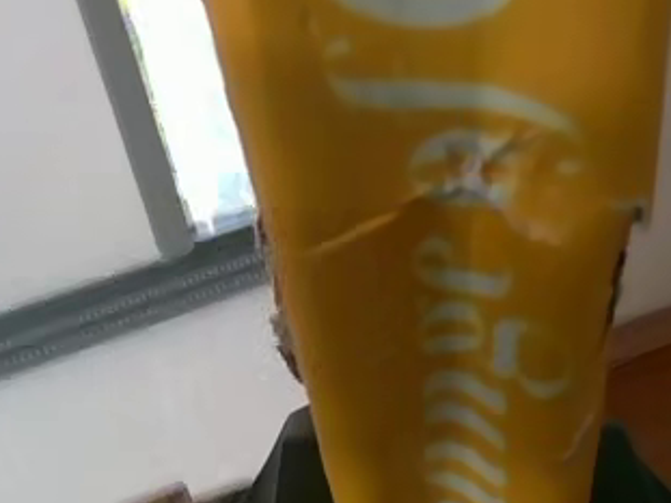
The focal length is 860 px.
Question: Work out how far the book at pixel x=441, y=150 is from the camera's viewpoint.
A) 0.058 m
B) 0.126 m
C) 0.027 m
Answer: A

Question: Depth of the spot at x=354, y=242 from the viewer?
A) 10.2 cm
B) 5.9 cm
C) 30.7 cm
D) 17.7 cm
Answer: B

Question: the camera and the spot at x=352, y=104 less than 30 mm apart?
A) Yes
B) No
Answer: B

